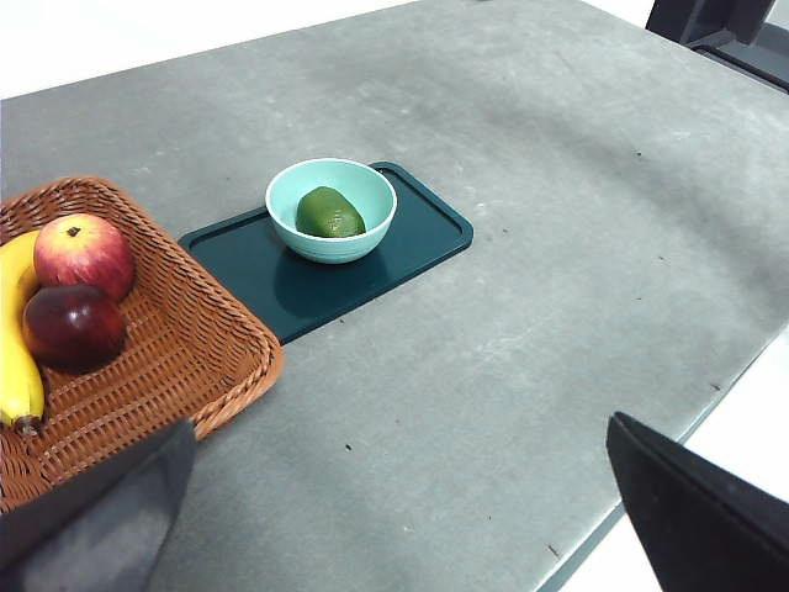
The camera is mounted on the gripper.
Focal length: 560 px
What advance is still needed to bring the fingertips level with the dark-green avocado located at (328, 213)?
418 millimetres

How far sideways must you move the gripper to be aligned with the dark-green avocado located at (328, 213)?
Left by 72 millimetres

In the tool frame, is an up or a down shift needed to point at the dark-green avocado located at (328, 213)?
Down

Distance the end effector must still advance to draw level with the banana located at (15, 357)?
248 millimetres

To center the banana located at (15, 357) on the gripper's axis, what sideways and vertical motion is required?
Left by 272 millimetres, down by 106 millimetres

